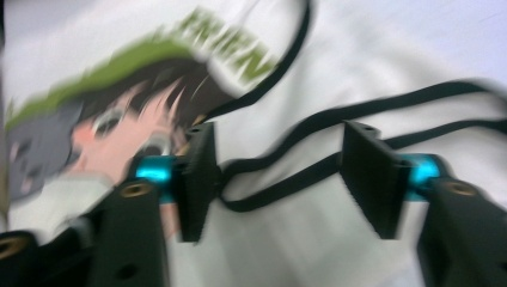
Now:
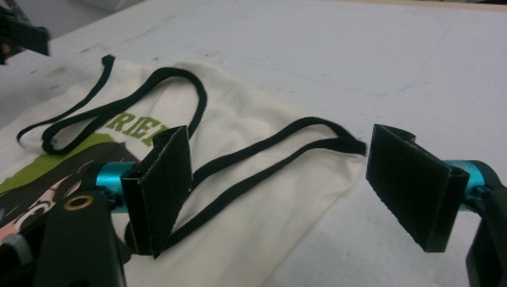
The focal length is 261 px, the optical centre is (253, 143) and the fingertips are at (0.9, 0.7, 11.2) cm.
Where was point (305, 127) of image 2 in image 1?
[459, 95]
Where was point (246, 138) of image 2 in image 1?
[368, 89]
